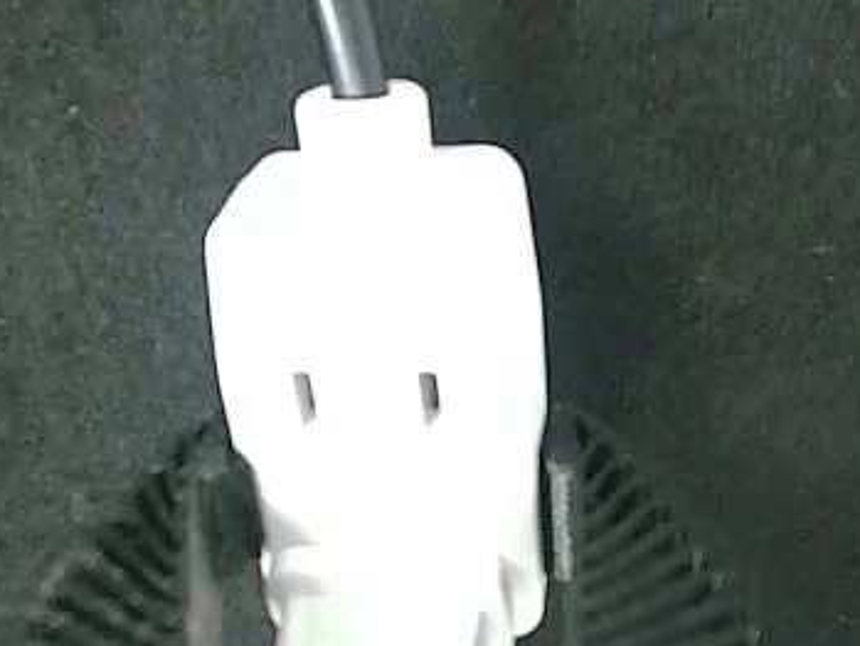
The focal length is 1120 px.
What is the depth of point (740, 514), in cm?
15.2
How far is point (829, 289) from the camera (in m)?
0.14
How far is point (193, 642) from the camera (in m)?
0.10
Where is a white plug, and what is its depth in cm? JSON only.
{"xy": [373, 279], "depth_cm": 10.9}
